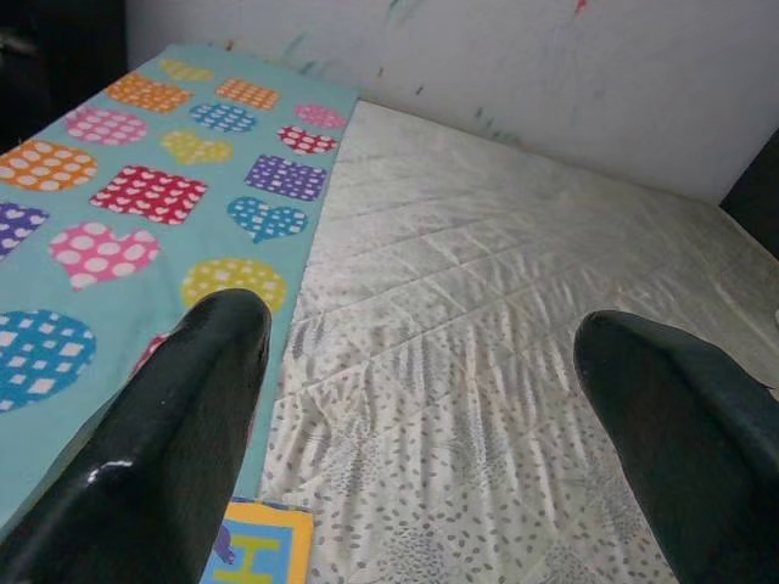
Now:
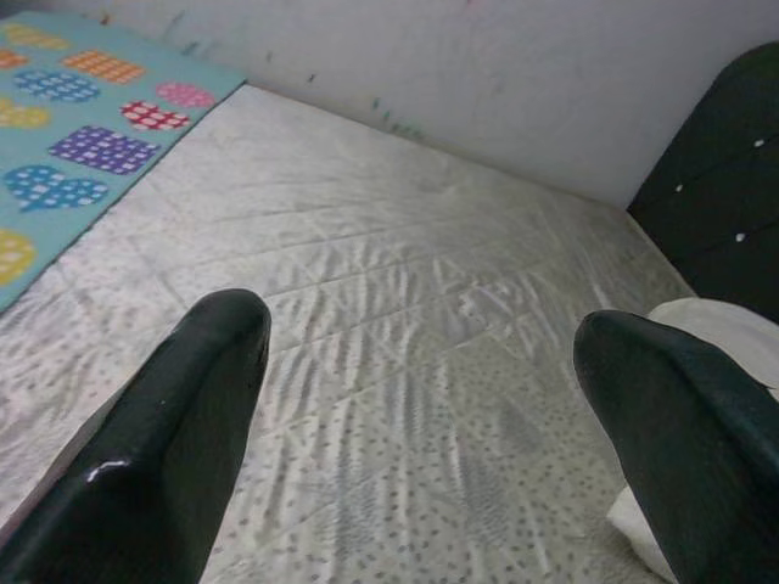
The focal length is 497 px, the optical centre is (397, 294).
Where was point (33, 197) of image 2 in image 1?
[256, 228]
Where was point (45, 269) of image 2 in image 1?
[297, 296]
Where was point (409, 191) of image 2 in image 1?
[533, 200]
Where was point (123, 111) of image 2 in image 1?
[281, 137]
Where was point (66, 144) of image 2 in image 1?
[255, 174]
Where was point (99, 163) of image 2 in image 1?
[287, 191]
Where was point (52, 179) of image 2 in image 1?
[261, 209]
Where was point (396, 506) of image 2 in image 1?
hidden
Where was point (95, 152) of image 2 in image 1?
[279, 180]
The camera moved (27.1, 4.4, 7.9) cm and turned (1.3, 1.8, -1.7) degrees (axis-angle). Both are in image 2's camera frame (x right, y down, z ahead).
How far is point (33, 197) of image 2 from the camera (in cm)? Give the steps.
Match in image 1: (256, 228)
Lens distortion: small
Corrected for the turn = (256, 228) rotated by (-1.3, -1.8, 1.7) degrees = (241, 234)
Disparity in x = 241 - 33 = 208 px
Pixels from centre = 241 - 397 = -156 px
Depth = (focal length × move right - pixels from centre × move ahead) / disparity = (497 × 27.1 - (-156) × 7.9) / 208 = (13468.7 - (-1232.4)) / 208 = 14701.1 / 208 = 70.7 cm
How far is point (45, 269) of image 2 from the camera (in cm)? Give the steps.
Match in image 1: (297, 296)
Lens distortion: small
Corrected for the turn = (297, 296) rotated by (-1.3, -1.8, 1.7) degrees = (280, 304)
Disparity in x = 280 - 45 = 235 px
Pixels from centre = 280 - 397 = -117 px
Depth = (focal length × move right - pixels from centre × move ahead) / disparity = (497 × 27.1 - (-117) × 7.9) / 235 = (13468.7 - (-924.3)) / 235 = 14393 / 235 = 61.2 cm
